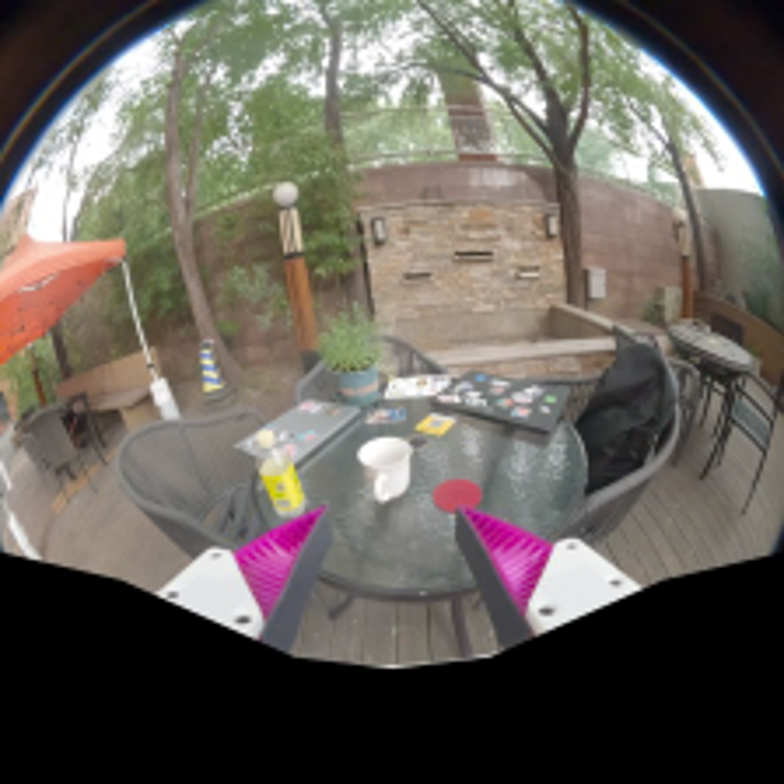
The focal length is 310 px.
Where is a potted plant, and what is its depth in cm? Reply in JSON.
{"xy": [348, 348], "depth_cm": 95.1}
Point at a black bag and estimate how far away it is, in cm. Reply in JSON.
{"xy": [631, 407], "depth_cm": 70.1}
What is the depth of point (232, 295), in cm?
298.4
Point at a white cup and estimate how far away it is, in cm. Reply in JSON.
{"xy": [390, 477], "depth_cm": 56.7}
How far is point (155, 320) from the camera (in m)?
2.92
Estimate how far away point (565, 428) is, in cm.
72.4
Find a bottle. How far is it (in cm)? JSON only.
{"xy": [278, 474], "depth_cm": 51.8}
